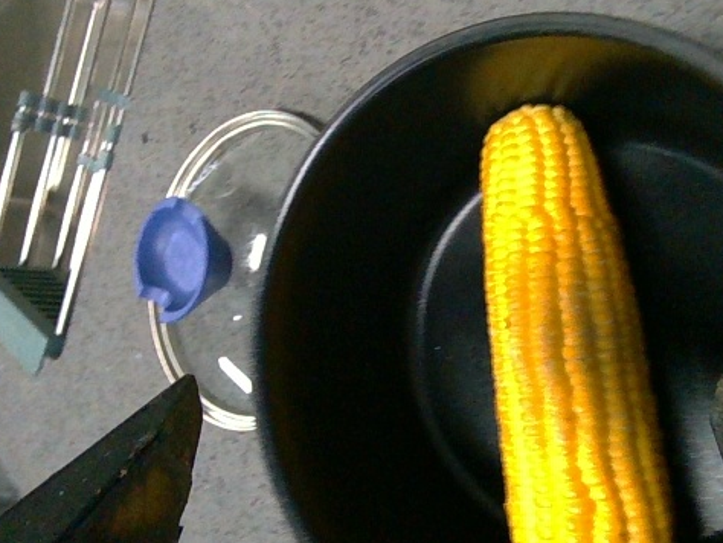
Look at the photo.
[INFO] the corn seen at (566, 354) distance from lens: 7.1 inches
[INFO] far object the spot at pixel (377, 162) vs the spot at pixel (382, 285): The spot at pixel (382, 285)
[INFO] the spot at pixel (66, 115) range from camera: 20.4 inches
